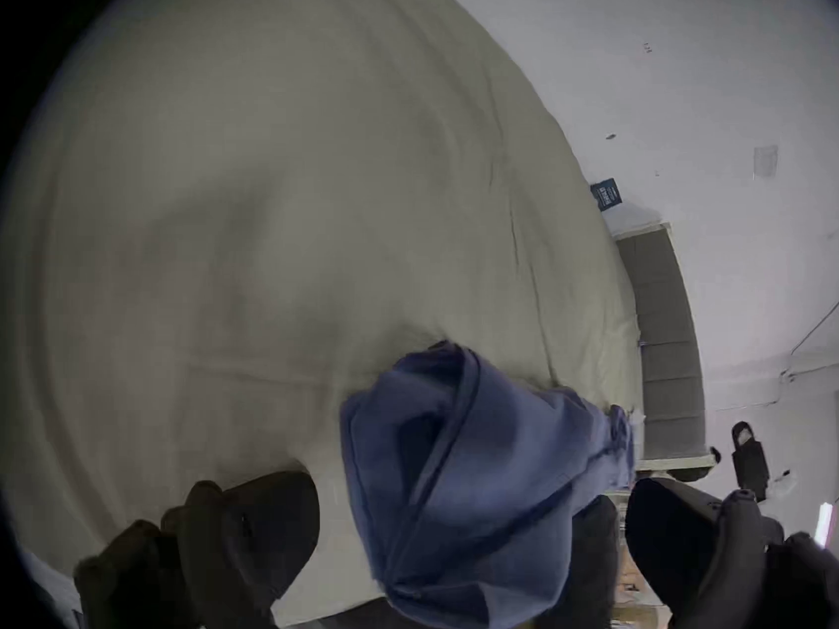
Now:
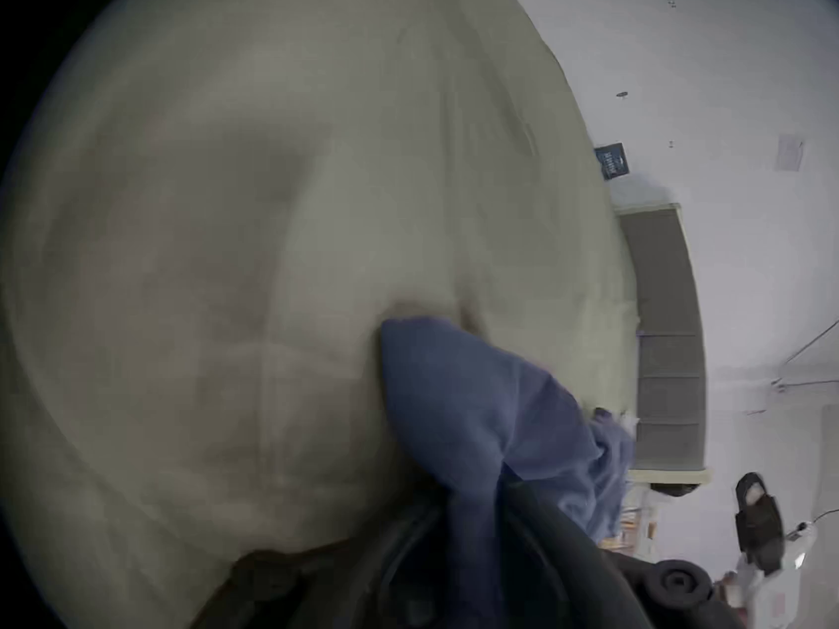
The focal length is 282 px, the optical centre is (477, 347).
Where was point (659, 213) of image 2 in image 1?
[651, 234]
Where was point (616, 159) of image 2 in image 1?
[610, 191]
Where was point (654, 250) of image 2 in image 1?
[649, 269]
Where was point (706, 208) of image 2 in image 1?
[693, 223]
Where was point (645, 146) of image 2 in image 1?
[635, 178]
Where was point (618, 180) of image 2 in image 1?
[613, 209]
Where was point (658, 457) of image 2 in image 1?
[667, 448]
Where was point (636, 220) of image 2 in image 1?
[632, 243]
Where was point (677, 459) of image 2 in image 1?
[683, 447]
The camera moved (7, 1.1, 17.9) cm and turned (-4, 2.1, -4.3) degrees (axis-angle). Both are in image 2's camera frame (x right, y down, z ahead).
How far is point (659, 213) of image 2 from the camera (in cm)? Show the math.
Same point in image 1: (651, 234)
Lens distortion: too large to triangulate
Estimated depth ≈ 103.3 cm
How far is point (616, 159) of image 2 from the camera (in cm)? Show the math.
Same point in image 1: (610, 191)
Lens distortion: too large to triangulate
Estimated depth ≈ 91.9 cm
